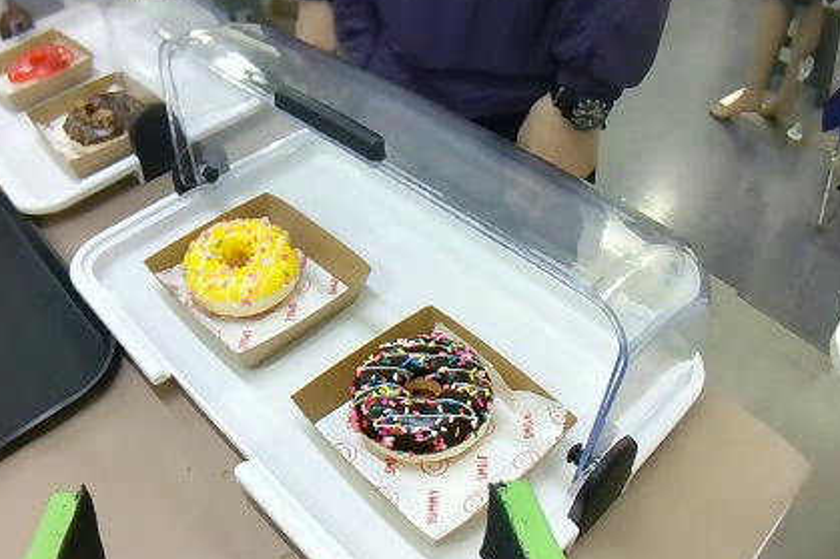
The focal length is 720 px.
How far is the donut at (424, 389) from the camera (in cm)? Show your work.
Real span ≈ 9.0 cm
Opposite edges: (354, 412), (490, 385)
Apparent span = sqrt((490 - 354)^2 + (412 - 385)^2) = 139 px
Distance from the camera = focal length * real span / apparent span = 720 * 9.0 / 139 = 46.6 cm
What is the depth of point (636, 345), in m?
0.32
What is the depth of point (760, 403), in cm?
144.6
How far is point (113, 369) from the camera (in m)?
0.54
